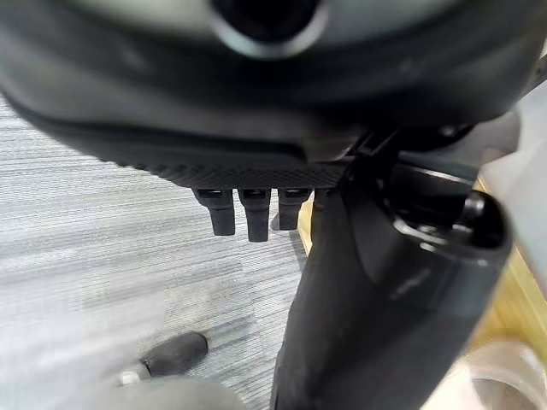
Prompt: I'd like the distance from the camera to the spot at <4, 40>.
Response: Approximately 1.6 in.

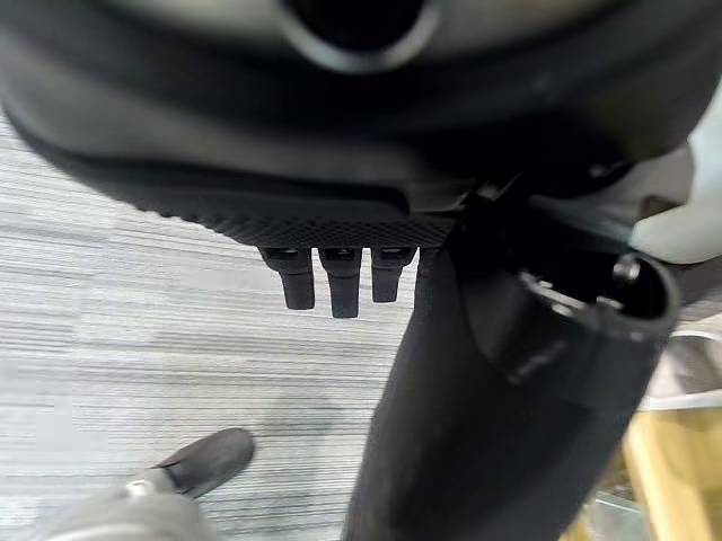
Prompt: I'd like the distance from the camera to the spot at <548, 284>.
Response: Approximately 2.3 in.

